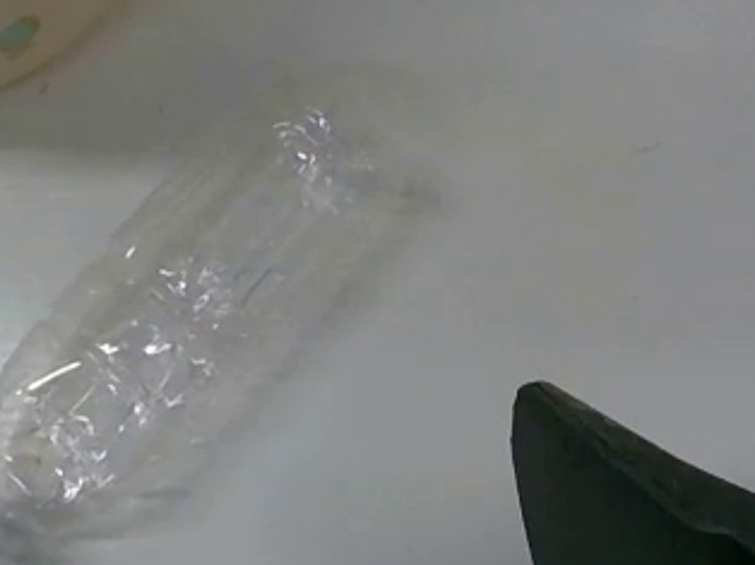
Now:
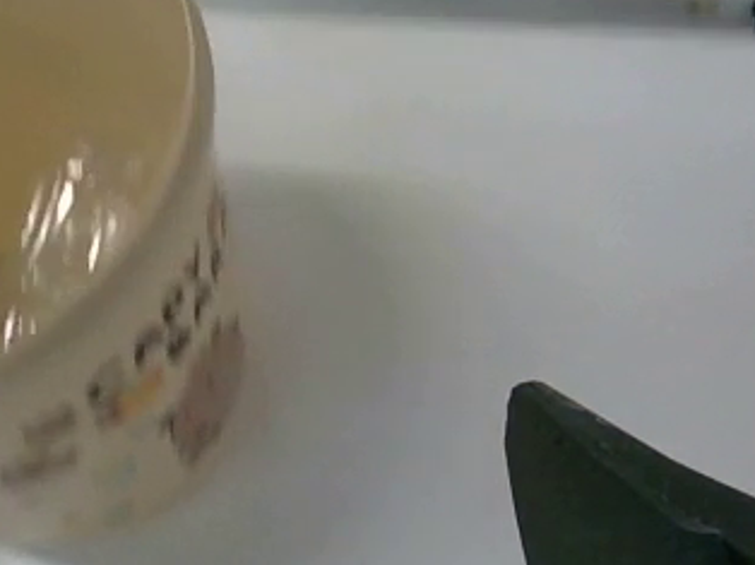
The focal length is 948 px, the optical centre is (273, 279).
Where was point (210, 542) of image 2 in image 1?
[142, 84]
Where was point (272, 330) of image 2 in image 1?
out of view
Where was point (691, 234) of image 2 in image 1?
out of view
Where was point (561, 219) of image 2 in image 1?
out of view
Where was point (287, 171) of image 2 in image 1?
out of view
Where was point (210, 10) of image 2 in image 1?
out of view
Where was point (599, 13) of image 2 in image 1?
out of view
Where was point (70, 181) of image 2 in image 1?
out of view
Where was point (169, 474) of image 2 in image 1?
out of view
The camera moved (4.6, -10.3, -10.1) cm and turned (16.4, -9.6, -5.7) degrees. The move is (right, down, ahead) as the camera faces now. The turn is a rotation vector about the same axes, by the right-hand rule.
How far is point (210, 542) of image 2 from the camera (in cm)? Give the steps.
In image 1: (142, 84)
Lens distortion: small
Corrected for the turn = (142, 84) rotated by (-16.4, 9.6, 5.7) degrees = (309, 355)
Parallax in y = 355 − 542 = -187 px
Pixels from centre = 355 − 279 = 76 px
Depth = (focal length × move down − pixels from centre × move ahead) ÷ parallax = (948 × (-10.3) − 76 × (-10.1)) ÷ (-187) = (-9764.4 − (-767.6)) ÷ (-187) = -8996.8 ÷ (-187) = 48.1 cm
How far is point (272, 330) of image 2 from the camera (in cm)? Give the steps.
In image 1: out of view, so can't triangulate
Depth by eye ≈ 52.5 cm
